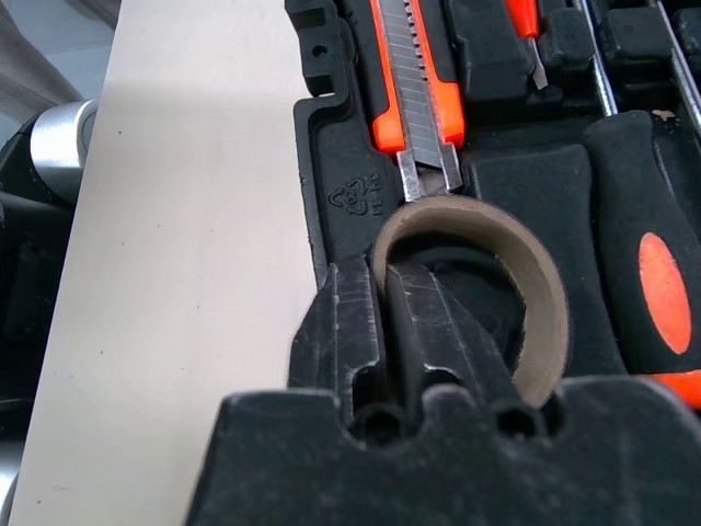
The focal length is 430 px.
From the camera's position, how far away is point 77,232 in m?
0.164

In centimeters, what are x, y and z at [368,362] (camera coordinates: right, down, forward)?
(0.3, 1.5, 6.6)

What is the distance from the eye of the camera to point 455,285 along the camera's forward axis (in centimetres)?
12.2

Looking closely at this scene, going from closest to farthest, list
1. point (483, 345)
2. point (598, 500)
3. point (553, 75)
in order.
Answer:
point (598, 500)
point (483, 345)
point (553, 75)

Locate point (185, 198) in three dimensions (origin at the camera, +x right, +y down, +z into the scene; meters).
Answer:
(-0.063, -0.024, 0.166)

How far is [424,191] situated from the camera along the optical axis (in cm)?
13.1

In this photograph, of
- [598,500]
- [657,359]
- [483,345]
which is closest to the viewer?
[598,500]

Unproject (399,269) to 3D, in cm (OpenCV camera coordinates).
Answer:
(1.3, 0.2, 10.5)

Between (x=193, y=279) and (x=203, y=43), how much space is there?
0.364 ft

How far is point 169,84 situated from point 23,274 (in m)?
0.149

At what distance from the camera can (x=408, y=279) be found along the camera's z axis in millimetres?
96

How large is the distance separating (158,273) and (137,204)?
3.1 centimetres

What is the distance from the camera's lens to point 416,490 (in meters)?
0.047

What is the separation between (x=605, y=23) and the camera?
0.471ft

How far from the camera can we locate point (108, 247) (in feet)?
0.529

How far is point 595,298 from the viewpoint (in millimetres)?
115

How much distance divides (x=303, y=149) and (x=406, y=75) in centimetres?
4.3

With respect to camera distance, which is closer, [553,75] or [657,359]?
[657,359]

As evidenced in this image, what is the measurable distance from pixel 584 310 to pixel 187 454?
0.126m

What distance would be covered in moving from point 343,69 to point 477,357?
4.33 inches

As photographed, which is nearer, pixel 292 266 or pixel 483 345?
pixel 483 345

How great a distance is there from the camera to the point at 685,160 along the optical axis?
0.434 feet
